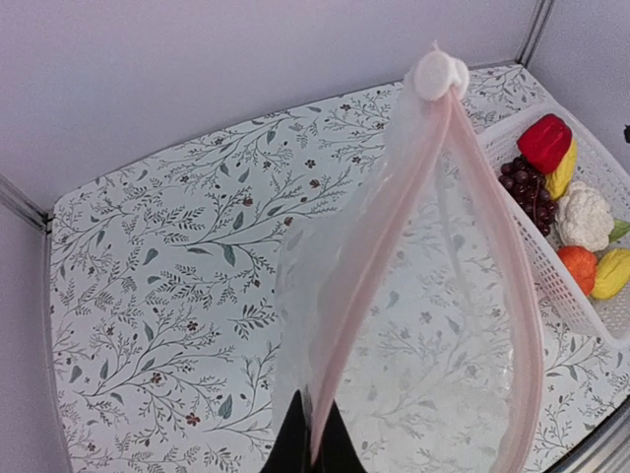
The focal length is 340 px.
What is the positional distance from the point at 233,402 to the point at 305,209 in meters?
0.288

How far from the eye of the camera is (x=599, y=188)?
1.381 feet

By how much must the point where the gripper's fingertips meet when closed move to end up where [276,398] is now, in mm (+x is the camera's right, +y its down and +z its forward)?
(-44, 153, 285)

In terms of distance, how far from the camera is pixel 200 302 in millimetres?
440

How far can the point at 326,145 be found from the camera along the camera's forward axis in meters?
0.548

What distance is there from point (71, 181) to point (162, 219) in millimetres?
242

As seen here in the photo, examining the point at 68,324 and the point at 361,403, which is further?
the point at 68,324

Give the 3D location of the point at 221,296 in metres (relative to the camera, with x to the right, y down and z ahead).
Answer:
(-0.123, 0.087, 0.442)

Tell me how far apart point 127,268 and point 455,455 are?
0.532m

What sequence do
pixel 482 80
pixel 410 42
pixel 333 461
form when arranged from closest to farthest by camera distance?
1. pixel 333 461
2. pixel 410 42
3. pixel 482 80

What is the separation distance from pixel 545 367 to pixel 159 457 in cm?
53.8

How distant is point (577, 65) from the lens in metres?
0.533

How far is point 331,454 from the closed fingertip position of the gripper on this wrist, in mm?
33

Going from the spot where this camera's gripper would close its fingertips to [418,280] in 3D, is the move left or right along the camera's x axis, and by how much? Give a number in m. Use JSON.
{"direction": "right", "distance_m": 0.142}

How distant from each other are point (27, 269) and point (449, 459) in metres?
0.742

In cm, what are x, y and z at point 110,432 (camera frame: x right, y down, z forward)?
(-28.3, 28.1, 35.7)

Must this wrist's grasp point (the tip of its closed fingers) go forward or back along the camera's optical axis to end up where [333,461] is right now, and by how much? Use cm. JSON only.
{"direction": "back", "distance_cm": 3.5}

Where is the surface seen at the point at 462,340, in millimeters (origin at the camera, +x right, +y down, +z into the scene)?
(193, 139, 388)

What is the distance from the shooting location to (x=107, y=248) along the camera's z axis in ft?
1.595

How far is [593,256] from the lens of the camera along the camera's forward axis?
356 mm

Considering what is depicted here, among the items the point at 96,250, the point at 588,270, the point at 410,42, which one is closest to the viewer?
the point at 588,270

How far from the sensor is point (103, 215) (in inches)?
20.34

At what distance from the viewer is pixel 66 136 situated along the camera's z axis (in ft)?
1.485

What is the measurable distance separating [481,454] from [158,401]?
421mm

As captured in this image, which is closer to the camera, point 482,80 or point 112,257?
point 112,257

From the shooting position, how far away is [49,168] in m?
0.484

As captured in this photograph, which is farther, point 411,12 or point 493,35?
point 493,35
